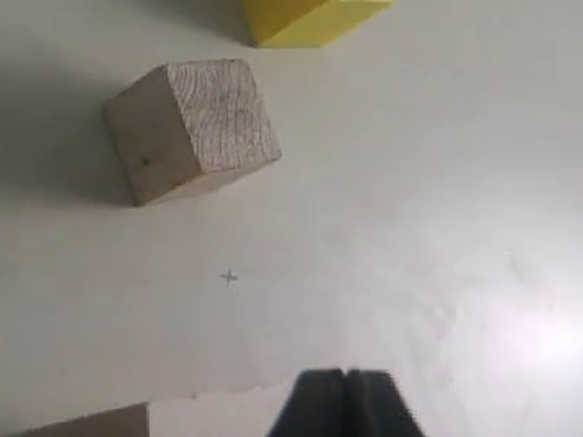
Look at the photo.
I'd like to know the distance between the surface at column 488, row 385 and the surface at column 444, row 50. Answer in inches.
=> 9.5 in
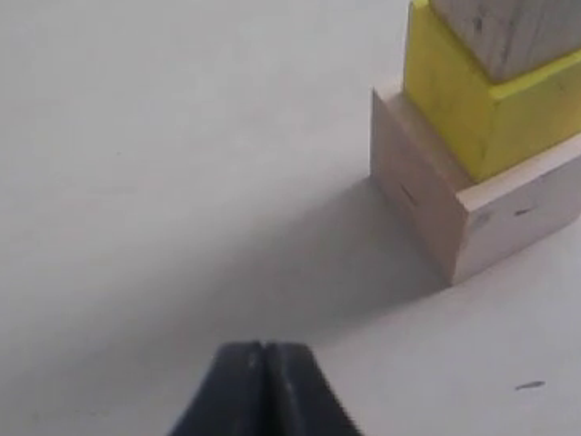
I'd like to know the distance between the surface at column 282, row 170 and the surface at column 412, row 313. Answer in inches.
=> 4.3 in
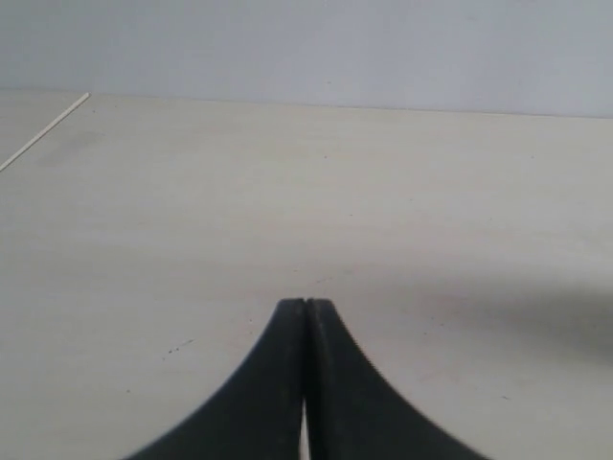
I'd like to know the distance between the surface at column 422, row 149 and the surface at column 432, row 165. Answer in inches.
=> 1.4 in
